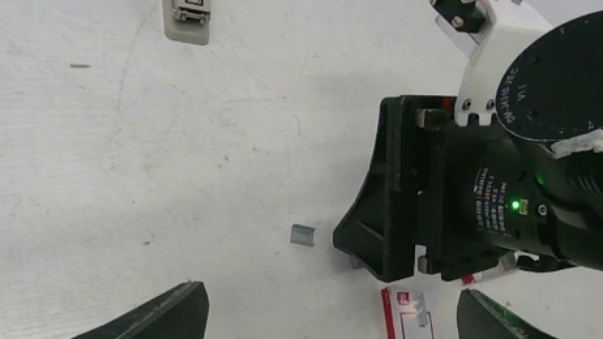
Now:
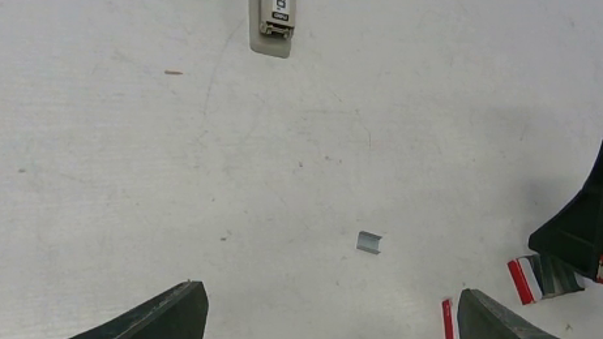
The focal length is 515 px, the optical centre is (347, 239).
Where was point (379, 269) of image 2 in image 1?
[314, 262]
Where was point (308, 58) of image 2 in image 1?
[229, 43]
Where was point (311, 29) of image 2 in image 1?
[230, 12]
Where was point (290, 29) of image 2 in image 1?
[206, 14]
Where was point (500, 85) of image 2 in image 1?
[431, 64]
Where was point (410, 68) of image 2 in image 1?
[338, 50]
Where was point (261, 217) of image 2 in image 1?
[187, 216]
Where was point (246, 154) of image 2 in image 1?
[166, 150]
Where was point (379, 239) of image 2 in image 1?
[313, 231]
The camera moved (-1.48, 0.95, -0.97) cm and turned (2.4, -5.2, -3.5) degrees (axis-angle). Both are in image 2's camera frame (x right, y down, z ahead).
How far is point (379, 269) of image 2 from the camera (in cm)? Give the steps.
Match in image 1: (314, 262)
Lens distortion: small
Corrected for the turn = (314, 262) rotated by (-2.4, 5.2, 3.5) degrees = (359, 283)
Parallax in x = 359 - 379 = -20 px
Pixels from centre = 359 - 347 = 12 px
Depth = (focal length · move right - pixels from centre · move ahead) / parallax = (515 · (-1.48) - 12 · (-0.97)) / (-20) = (-762.2 - (-11.64)) / (-20) = -750.56 / (-20) = 37.5 cm
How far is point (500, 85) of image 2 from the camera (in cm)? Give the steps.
Match in image 1: (431, 64)
Lens distortion: small
Corrected for the turn = (431, 64) rotated by (-2.4, 5.2, 3.5) degrees = (488, 91)
Parallax in x = 488 - 500 = -12 px
Pixels from centre = 488 - 347 = 141 px
Depth = (focal length · move right - pixels from centre · move ahead) / parallax = (515 · (-1.48) - 141 · (-0.97)) / (-12) = (-762.2 - (-136.77)) / (-12) = -625.43 / (-12) = 52.1 cm
